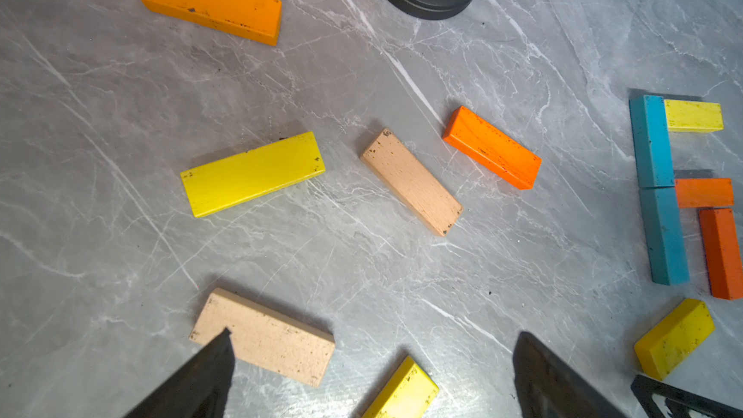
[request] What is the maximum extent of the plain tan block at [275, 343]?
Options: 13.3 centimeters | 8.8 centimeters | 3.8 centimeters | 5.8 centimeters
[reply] 8.8 centimeters
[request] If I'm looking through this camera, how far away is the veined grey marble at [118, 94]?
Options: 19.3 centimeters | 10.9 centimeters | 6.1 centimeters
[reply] 19.3 centimeters
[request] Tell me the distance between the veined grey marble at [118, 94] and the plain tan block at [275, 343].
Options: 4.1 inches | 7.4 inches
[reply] 7.4 inches
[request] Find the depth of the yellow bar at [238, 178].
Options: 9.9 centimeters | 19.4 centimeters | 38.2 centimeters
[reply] 19.4 centimeters
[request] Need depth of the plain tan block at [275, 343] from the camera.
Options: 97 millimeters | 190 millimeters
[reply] 190 millimeters
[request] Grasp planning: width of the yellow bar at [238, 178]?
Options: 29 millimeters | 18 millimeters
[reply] 29 millimeters
